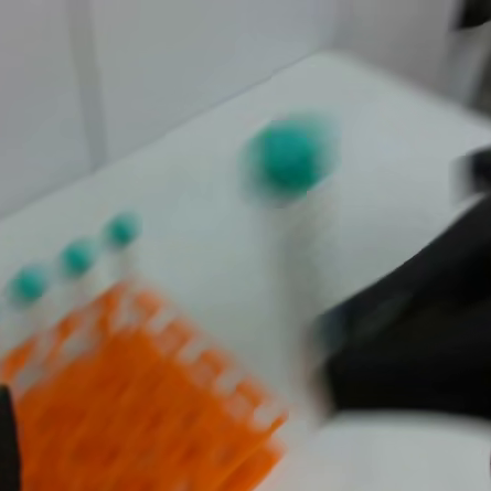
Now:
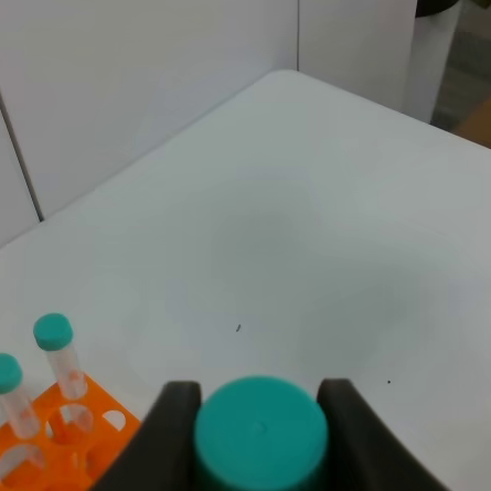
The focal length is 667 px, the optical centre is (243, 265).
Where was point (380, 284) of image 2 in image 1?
[390, 257]
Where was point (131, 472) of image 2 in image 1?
on the gripper
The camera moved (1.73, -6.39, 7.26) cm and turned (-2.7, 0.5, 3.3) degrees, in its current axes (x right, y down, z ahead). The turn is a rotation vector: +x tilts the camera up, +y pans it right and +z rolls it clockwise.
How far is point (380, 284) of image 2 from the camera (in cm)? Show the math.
Same point in image 1: (390, 257)
Lens distortion: small
Corrected for the turn = (390, 257) rotated by (2.7, -0.5, -3.3) degrees = (383, 217)
Disparity in y = 217 − 284 = -67 px
Pixels from centre = 217 − 265 = -48 px
Depth = (focal length × move down − pixels from centre × move ahead) ÷ disparity = (667 × (-6.39) − (-48) × 7.26) ÷ (-67) = (-4262.13 − (-348.48)) ÷ (-67) = -3913.65 ÷ (-67) = 58.4 cm
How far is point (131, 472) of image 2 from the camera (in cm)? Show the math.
Same point in image 1: it moves with the camera, so can't triangulate
Depth ≈ 9.0 cm
